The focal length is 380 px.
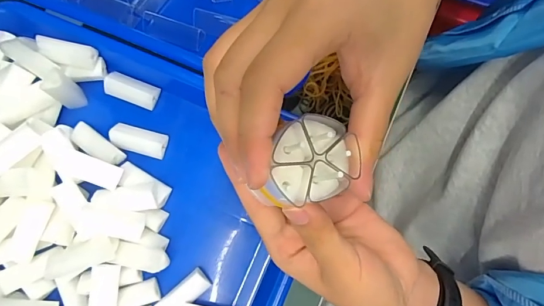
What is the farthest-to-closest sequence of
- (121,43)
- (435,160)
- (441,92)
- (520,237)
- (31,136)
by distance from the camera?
(441,92)
(435,160)
(121,43)
(31,136)
(520,237)

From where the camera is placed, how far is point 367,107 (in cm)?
17.2

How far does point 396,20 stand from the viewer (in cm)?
16.9

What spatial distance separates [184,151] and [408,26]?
21.4cm

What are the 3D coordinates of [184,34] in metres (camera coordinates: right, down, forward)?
(-0.079, -0.108, 0.343)

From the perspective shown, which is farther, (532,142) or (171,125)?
(171,125)

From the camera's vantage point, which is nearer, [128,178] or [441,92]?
[128,178]

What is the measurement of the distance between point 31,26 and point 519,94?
1.301 feet

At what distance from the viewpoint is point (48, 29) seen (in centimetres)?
33.0

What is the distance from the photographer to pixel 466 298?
27.4 cm

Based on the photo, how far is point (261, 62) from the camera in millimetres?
150

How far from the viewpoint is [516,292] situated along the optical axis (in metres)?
0.24

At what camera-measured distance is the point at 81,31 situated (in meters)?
0.32

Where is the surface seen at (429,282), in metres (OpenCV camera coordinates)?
(0.104, 0.086, 0.250)

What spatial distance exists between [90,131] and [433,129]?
31.0 cm

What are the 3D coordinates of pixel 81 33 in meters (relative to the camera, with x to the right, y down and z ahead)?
(-0.164, -0.103, 0.324)

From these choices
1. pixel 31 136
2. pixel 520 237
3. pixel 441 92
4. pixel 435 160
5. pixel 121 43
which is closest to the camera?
pixel 520 237

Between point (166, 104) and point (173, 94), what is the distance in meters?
0.01

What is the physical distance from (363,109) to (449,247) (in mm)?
253

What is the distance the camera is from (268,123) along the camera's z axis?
0.487ft

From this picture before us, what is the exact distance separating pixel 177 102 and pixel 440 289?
25.1cm

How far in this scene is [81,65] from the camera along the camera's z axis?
321 millimetres

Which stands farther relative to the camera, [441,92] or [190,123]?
[441,92]
